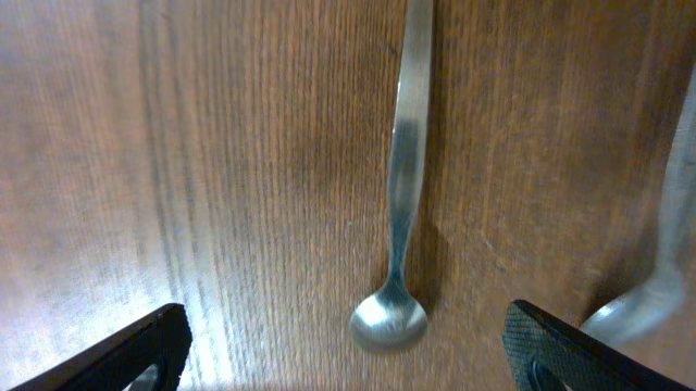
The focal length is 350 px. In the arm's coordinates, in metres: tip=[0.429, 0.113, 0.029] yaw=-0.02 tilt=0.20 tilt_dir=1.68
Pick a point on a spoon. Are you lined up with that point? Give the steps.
Spoon: at (389, 318)
Going straight down, the gripper lands at: (349, 260)
Gap right in the picture ~ 0.015 m
Gap up in the picture ~ -0.022 m
Picture right, in the arm's axes = (cos(yaw), sin(yaw)) = (cos(-0.02), sin(-0.02)) = (1.000, -0.020)
Picture up, in the arm's axes = (-sin(yaw), cos(yaw)) = (0.020, 1.000)
Move = gap right * picture right + gap up * picture up = 0.015 * (1.000, -0.020) + (-0.022) * (0.020, 1.000) = (0.015, -0.022) m
Target = tip + move = (0.429, 0.113) + (0.015, -0.022) = (0.444, 0.091) m
Distance to move = sqrt(0.015**2 + (-0.022)**2) = 0.027 m
Lined up (within 0.02 m)? 0.027 >= 0.02, so no
